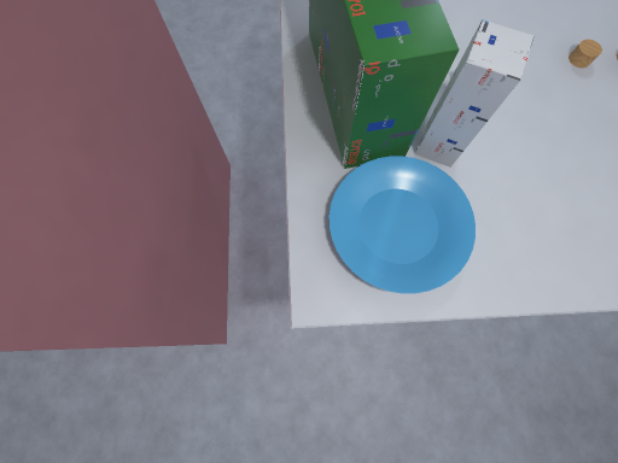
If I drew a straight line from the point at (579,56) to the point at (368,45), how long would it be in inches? 16.4
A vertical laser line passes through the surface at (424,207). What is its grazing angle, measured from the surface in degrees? 89
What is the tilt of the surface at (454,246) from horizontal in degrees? 27
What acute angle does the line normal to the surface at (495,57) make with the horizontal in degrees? 90
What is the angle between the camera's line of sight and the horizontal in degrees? 72
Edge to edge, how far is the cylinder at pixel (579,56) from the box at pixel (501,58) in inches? 8.7
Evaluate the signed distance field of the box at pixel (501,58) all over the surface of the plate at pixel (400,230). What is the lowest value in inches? 0.7
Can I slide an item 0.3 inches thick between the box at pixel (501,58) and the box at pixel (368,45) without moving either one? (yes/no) yes
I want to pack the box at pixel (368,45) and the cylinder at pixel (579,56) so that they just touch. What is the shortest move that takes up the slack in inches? 11.6
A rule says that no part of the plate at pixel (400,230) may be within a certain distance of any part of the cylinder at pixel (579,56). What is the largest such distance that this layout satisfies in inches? 11.6
